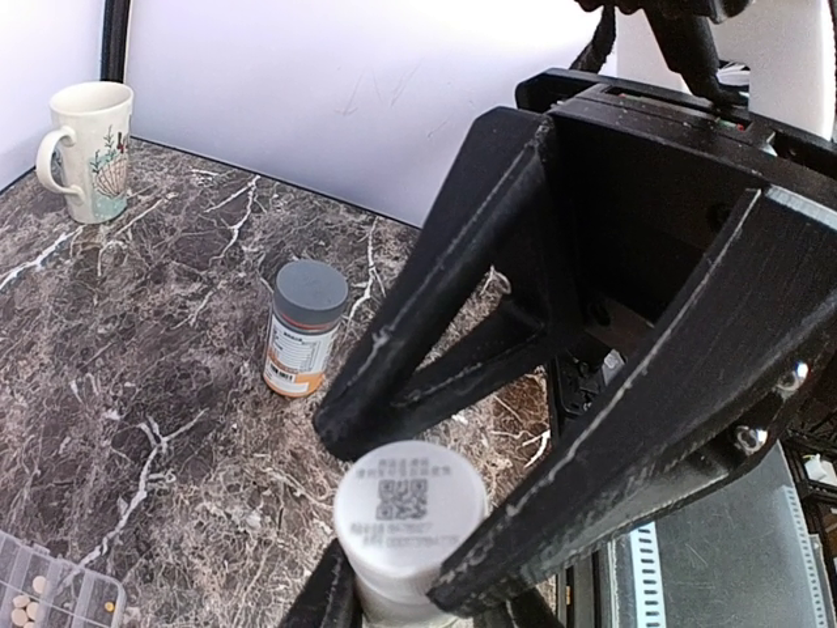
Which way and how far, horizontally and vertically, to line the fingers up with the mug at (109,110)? 28.9 centimetres to the left, 13.1 centimetres up
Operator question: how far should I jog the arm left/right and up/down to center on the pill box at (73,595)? 21.4 centimetres to the left, 15.2 centimetres down
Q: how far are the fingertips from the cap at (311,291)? 23.0 centimetres
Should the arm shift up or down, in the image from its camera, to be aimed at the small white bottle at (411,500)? Up
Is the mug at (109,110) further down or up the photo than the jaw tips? Up
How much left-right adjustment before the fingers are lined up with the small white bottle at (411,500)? 0.2 centimetres to the left
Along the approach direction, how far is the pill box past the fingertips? 3.8 centimetres
